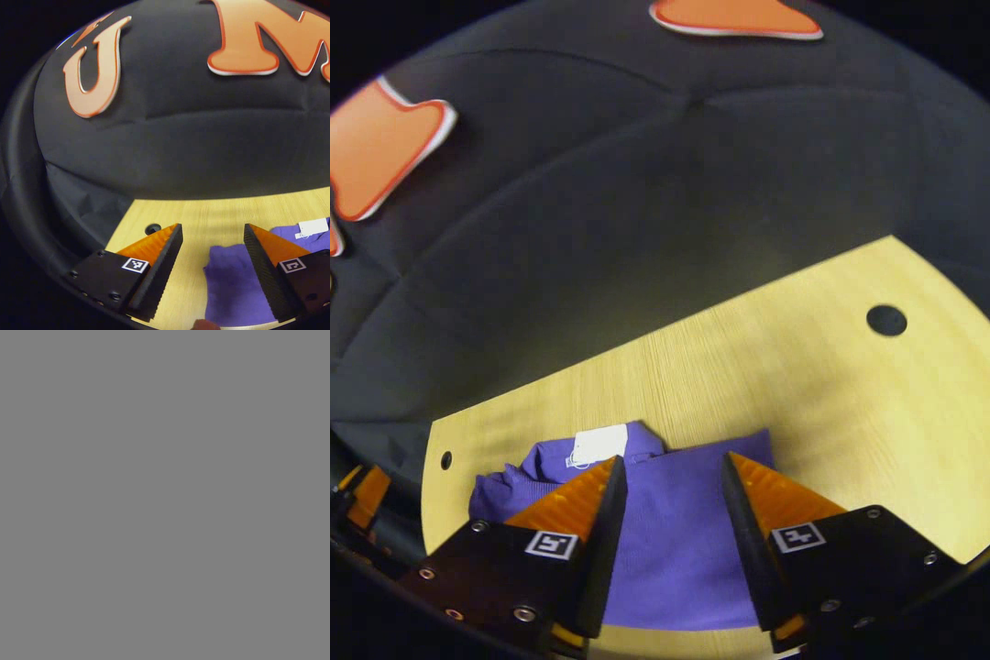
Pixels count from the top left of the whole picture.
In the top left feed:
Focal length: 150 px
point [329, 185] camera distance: 23 cm.
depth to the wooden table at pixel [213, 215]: 39 cm.
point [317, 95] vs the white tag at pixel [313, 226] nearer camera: Point [317, 95].
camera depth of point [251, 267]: 20 cm.
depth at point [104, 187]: 57 cm.
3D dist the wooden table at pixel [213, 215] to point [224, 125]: 30 cm.
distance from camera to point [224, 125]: 25 cm.
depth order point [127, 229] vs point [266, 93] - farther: Point [127, 229].
